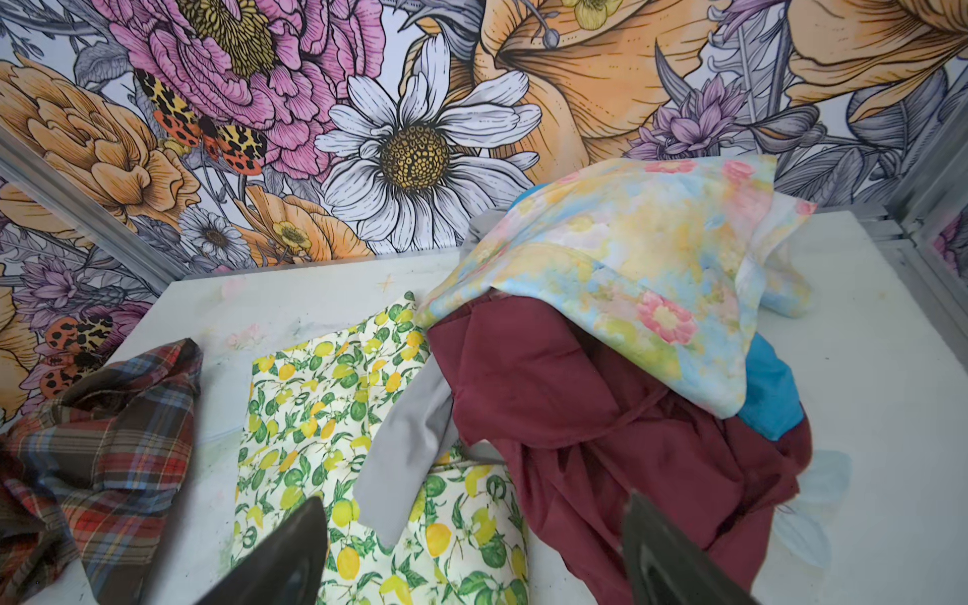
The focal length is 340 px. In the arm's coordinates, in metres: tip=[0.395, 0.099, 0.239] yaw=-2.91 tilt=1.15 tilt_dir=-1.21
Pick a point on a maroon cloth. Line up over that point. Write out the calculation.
Maroon cloth: at (593, 433)
Where the gripper would land: (547, 571)
Error right in the picture: about 0.047 m
Error up in the picture: about 0.060 m
Picture right, in the arm's axes = (cos(yaw), sin(yaw)) = (cos(-2.91), sin(-2.91)) = (-0.973, -0.230)
Picture up, in the arm's axes = (-sin(yaw), cos(yaw)) = (0.230, -0.973)
Move = error right * picture right + error up * picture up = 0.047 * (-0.973, -0.230) + 0.060 * (0.230, -0.973) = (-0.032, -0.069) m
Goal = tip + move = (0.395, 0.099) + (-0.032, -0.069) = (0.363, 0.030) m
Length of the move = sqrt((-0.032)^2 + (-0.069)^2) = 0.076 m
Lined up before the move (within 0.02 m)? 0.076 >= 0.02, so no
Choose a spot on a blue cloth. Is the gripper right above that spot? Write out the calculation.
Blue cloth: at (771, 412)
Where the gripper would land: (547, 571)
Error right in the picture: about 0.176 m
Error up in the picture: about 0.081 m
Picture right, in the arm's axes = (cos(yaw), sin(yaw)) = (cos(-2.91), sin(-2.91)) = (-0.973, -0.230)
Picture up, in the arm's axes = (-sin(yaw), cos(yaw)) = (0.230, -0.973)
Move = error right * picture right + error up * picture up = 0.176 * (-0.973, -0.230) + 0.081 * (0.230, -0.973) = (-0.153, -0.119) m
Goal = tip + move = (0.395, 0.099) + (-0.153, -0.119) = (0.242, -0.020) m
Length of the move = sqrt((-0.153)^2 + (-0.119)^2) = 0.194 m
Lined up (within 0.02 m)? 0.194 >= 0.02, so no
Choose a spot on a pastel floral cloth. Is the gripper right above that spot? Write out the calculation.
Pastel floral cloth: at (640, 244)
Where the gripper would land: (547, 571)
Error right in the picture: about 0.111 m
Error up in the picture: about 0.191 m
Picture right, in the arm's axes = (cos(yaw), sin(yaw)) = (cos(-2.91), sin(-2.91)) = (-0.973, -0.230)
Picture up, in the arm's axes = (-sin(yaw), cos(yaw)) = (0.230, -0.973)
Move = error right * picture right + error up * picture up = 0.111 * (-0.973, -0.230) + 0.191 * (0.230, -0.973) = (-0.064, -0.211) m
Goal = tip + move = (0.395, 0.099) + (-0.064, -0.211) = (0.331, -0.112) m
Length of the move = sqrt((-0.064)^2 + (-0.211)^2) = 0.220 m
Lined up (within 0.02 m)? 0.220 >= 0.02, so no
